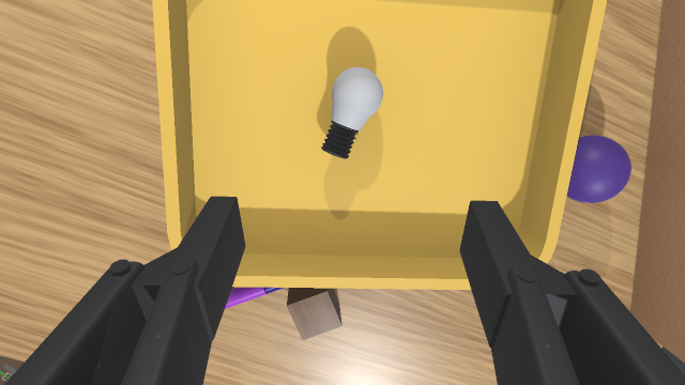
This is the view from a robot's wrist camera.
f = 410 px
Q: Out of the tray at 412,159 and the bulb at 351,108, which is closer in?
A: The bulb.
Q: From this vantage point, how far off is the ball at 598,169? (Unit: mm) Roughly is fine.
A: Approximately 223 mm.
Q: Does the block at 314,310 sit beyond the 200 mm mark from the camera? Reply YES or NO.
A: YES.
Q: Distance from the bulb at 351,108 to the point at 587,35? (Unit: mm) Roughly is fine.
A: Approximately 124 mm.
